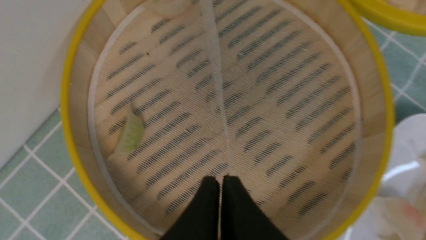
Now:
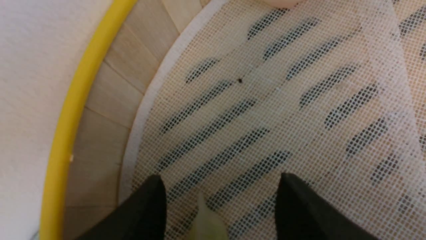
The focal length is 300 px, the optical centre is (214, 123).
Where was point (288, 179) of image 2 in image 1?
on the gripper
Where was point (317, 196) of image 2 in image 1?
on the gripper
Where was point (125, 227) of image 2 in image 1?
on the gripper
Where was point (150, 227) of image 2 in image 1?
on the gripper
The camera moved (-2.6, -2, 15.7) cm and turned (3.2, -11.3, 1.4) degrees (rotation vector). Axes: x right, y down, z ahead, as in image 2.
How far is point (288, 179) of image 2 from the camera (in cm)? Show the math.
In image 1: it moves with the camera, so can't triangulate
Depth ~ 10.9 cm
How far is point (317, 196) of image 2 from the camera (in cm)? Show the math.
In image 1: it moves with the camera, so can't triangulate
Depth ~ 9.7 cm
